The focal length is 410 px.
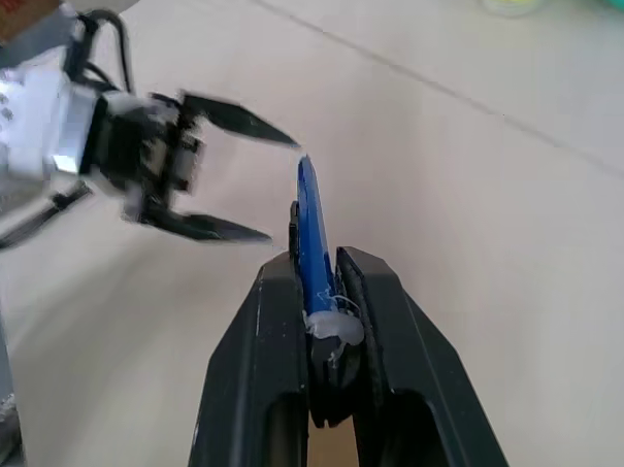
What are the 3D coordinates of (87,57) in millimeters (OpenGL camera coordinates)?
(-113, 89, -198)

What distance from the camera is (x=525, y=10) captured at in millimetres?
337

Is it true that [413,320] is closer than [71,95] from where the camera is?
Yes

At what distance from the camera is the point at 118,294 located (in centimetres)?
31.3

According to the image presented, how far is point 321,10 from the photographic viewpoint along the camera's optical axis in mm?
434

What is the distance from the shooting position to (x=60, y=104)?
0.189m

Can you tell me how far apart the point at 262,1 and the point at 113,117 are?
363mm

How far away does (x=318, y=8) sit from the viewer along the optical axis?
17.27 inches

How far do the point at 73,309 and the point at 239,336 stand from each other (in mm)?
320

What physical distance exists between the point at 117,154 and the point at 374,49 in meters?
0.260

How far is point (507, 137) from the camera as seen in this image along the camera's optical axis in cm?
28.1

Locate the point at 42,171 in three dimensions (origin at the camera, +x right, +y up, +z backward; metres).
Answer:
(-0.132, 0.030, -0.193)

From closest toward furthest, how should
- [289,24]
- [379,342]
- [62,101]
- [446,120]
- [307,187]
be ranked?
[379,342], [307,187], [62,101], [446,120], [289,24]

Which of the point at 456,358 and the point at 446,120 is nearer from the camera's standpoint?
the point at 456,358

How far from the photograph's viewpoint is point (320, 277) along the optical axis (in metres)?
0.077

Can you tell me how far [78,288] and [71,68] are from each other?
0.203m

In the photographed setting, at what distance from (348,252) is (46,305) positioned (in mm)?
342

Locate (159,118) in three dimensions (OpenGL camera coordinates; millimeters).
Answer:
(-84, 64, -219)

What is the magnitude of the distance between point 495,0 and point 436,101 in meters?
0.127

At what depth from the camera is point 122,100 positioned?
0.209m

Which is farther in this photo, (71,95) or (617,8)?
(617,8)

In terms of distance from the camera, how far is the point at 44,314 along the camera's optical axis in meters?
0.329

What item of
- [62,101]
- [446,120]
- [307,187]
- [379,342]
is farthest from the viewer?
[446,120]
